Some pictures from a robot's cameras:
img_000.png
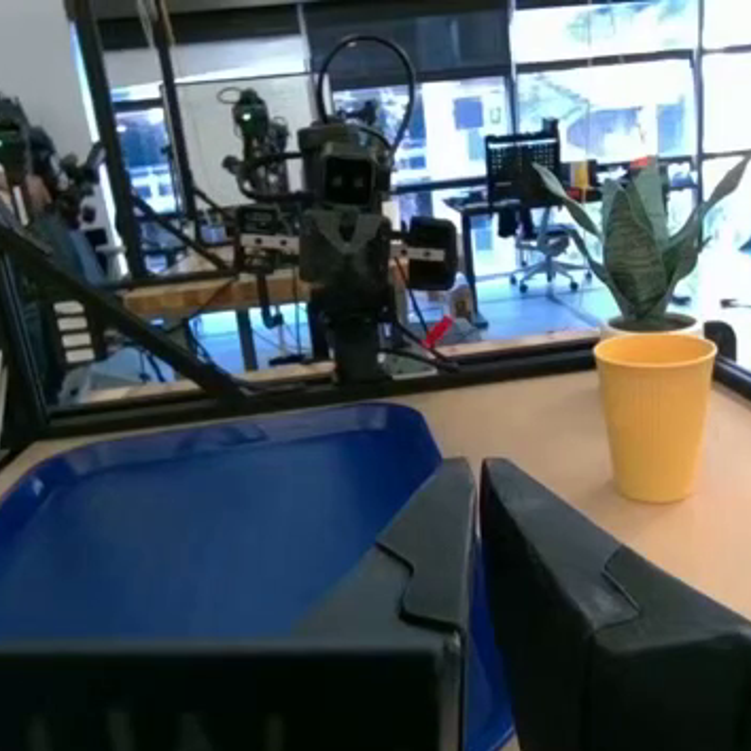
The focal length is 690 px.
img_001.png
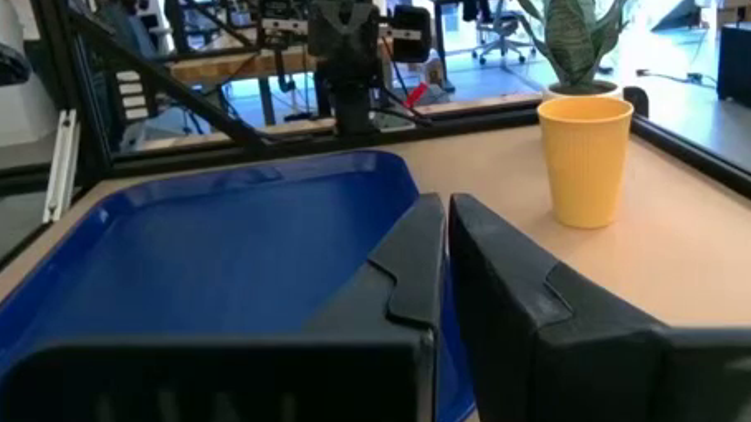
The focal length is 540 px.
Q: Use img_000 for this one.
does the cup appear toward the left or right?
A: right
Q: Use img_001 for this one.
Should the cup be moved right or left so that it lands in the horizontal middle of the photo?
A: left
